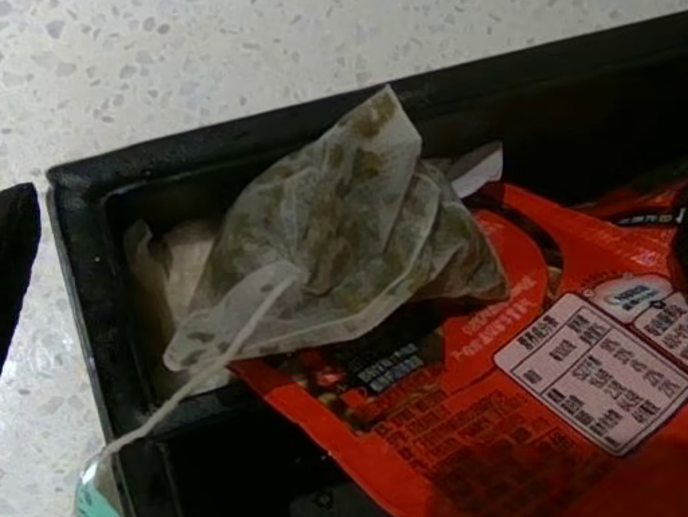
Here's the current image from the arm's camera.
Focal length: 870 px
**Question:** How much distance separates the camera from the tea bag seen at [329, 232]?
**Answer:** 0.119m.

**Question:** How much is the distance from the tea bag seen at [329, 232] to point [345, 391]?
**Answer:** 0.022m.

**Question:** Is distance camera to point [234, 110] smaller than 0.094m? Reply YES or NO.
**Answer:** NO.

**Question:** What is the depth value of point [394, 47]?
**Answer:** 0.243m.

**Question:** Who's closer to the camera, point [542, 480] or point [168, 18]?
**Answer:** Point [542, 480].

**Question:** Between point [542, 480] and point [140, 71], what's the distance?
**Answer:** 0.157m.

